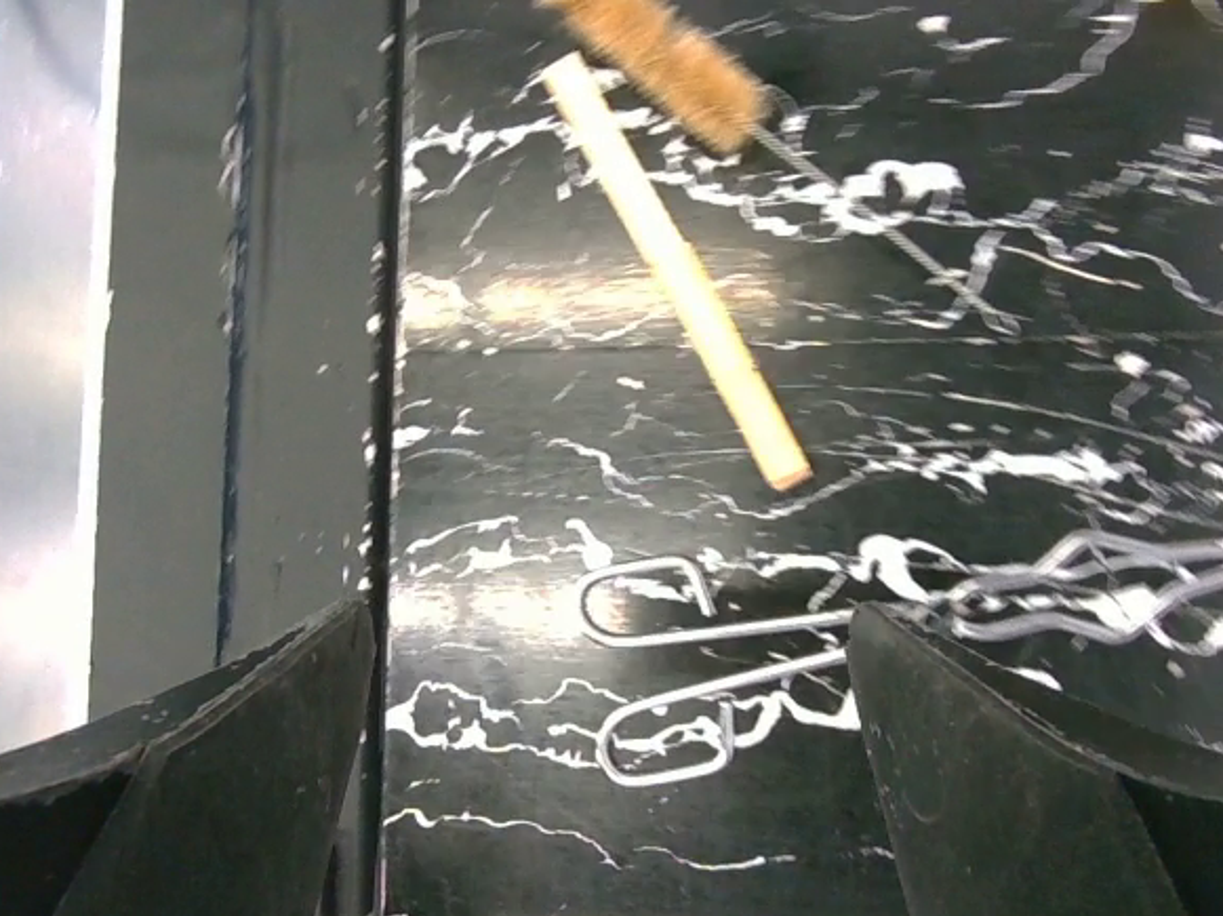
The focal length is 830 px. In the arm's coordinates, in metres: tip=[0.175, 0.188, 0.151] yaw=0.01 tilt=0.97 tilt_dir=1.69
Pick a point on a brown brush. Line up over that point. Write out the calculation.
Brown brush: pixel (666, 57)
Spot straight below the gripper: (678, 607)
Offset right in the picture ≈ 0.001 m
Offset up in the picture ≈ 0.191 m
Picture right, in the arm's axes = (cos(yaw), sin(yaw)) = (cos(0.01), sin(0.01)) = (1.000, 0.010)
Picture up, in the arm's axes = (-sin(yaw), cos(yaw)) = (-0.010, 1.000)
Move = offset right × picture right + offset up × picture up = 0.001 × (1.000, 0.010) + 0.191 × (-0.010, 1.000) = (-0.001, 0.191) m
Goal = tip + move = (0.175, 0.188) + (-0.001, 0.191) = (0.174, 0.379) m
Length of the move = √((-0.001)² + 0.191²) = 0.191 m
Lined up before moving (within 0.02 m)? 0.191 ≥ 0.02, so no
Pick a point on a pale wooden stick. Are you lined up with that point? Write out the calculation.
Pale wooden stick: pixel (727, 359)
Spot straight below the gripper: (678, 607)
Offset right in the picture ≈ 0.020 m
Offset up in the picture ≈ 0.082 m
Picture right, in the arm's axes = (cos(yaw), sin(yaw)) = (cos(0.01), sin(0.01)) = (1.000, 0.010)
Picture up, in the arm's axes = (-sin(yaw), cos(yaw)) = (-0.010, 1.000)
Move = offset right × picture right + offset up × picture up = 0.020 × (1.000, 0.010) + 0.082 × (-0.010, 1.000) = (0.019, 0.082) m
Goal = tip + move = (0.175, 0.188) + (0.019, 0.082) = (0.194, 0.270) m
Length of the move = √(0.019² + 0.082²) = 0.084 m
Lined up (within 0.02 m)? 0.084 ≥ 0.02, so no
